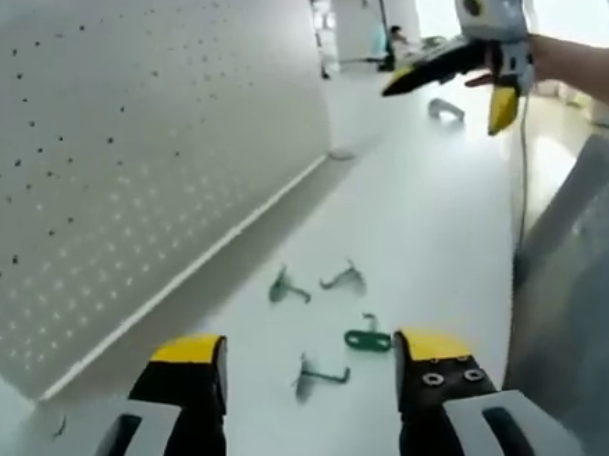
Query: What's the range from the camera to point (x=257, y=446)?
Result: 187 millimeters.
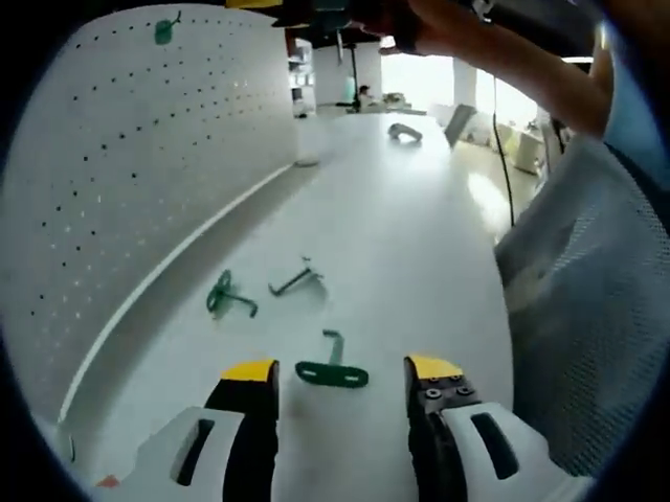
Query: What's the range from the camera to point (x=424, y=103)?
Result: 3840 millimeters.
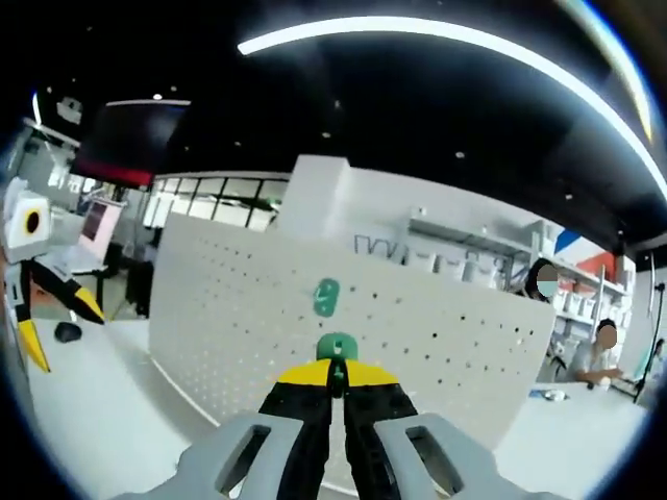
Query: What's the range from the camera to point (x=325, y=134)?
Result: 2362 millimeters.
